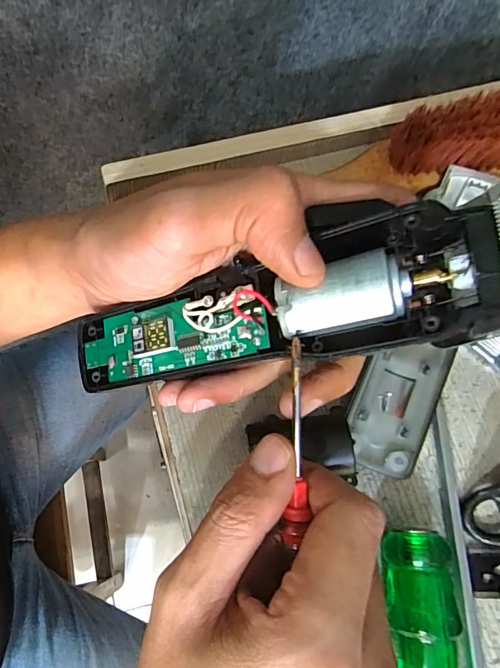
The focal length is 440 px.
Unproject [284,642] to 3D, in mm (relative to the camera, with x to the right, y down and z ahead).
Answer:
(9, 88, 117)

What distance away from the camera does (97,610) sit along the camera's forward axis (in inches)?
18.35

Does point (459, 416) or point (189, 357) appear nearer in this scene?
point (189, 357)

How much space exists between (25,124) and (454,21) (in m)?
0.405

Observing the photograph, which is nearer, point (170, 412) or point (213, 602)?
point (213, 602)

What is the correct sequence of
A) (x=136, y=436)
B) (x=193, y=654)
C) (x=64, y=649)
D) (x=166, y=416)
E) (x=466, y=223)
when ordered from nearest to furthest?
(x=193, y=654)
(x=466, y=223)
(x=166, y=416)
(x=64, y=649)
(x=136, y=436)

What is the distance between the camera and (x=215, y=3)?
43.8 centimetres

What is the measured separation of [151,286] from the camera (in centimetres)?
16.5

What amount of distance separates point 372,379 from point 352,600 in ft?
0.382

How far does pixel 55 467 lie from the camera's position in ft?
1.641

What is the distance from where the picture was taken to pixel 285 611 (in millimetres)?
124

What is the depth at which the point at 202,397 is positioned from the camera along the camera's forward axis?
17.6cm

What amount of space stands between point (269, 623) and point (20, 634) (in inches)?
17.00

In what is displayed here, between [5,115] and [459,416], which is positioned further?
[5,115]

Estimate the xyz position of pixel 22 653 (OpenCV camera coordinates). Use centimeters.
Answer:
(-23.6, 33.4, 38.3)

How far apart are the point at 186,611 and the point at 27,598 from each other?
1.331 feet

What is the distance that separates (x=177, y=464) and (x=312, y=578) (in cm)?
9.1

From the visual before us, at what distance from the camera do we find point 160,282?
163 millimetres

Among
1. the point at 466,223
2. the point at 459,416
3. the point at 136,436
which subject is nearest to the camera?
the point at 466,223

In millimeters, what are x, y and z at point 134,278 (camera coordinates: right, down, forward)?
(-44, -19, 162)

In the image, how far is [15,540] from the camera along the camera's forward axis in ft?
1.388

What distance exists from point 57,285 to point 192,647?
0.167 m

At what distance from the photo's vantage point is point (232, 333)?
17.3 cm
